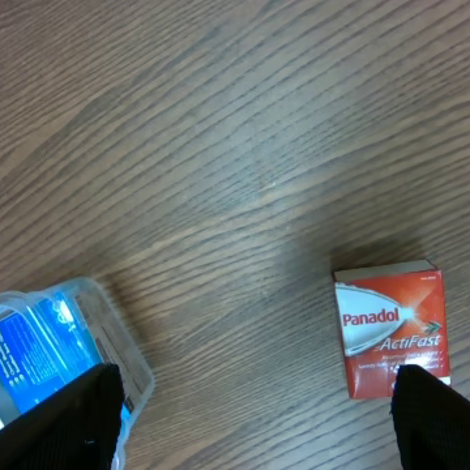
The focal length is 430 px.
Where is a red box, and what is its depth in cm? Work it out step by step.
Position in the image: (389, 295)
Edge pixels: (342, 336), (446, 323)
Size in pixels = √((446 − 342)² + (336 − 323)²) = 105 px
True size ≈ 6.9 cm
Depth = focal length × true size ÷ size in pixels = 430 × 6.9 ÷ 105 = 28.3 cm
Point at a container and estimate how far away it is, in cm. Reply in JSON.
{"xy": [15, 347], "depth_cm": 31.7}
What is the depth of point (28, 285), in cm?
35.2
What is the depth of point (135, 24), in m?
0.312
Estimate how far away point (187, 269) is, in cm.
33.3
